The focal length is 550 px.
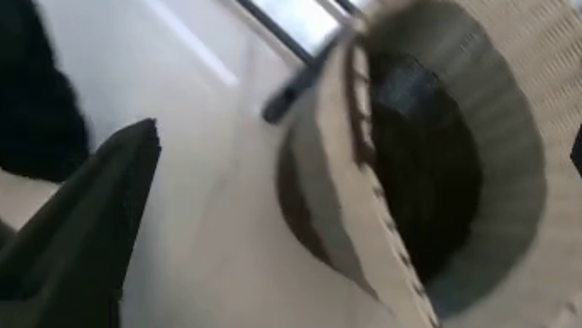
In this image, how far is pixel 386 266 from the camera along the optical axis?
602 mm

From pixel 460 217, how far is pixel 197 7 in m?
0.587

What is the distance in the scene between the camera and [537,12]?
685mm

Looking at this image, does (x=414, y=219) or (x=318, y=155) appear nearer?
(x=318, y=155)

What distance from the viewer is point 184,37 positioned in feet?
3.175

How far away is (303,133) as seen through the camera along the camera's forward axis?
76.0 centimetres

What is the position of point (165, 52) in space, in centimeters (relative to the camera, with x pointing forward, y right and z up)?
(95.5, -21.5, 19.3)

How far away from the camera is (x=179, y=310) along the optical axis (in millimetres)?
906

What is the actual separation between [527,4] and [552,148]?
200mm

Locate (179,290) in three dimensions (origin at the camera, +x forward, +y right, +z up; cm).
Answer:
(91.0, -18.0, -20.5)

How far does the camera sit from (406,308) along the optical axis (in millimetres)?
596

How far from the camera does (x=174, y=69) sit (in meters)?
0.955

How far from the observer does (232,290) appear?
93.3cm

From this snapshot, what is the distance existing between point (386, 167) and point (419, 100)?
137 mm

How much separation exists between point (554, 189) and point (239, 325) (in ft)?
1.775

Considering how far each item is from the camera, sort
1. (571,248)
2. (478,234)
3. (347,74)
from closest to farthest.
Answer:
(347,74), (571,248), (478,234)

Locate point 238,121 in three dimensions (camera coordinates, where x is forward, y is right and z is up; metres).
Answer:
(0.972, -0.091, 0.076)

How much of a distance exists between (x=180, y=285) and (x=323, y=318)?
0.255 meters

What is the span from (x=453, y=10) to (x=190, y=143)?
0.478m

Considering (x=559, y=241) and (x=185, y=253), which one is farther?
(x=185, y=253)

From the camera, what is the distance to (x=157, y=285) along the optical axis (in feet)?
2.960

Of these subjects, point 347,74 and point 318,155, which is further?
point 318,155

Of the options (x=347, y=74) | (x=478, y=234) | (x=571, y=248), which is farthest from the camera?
(x=478, y=234)
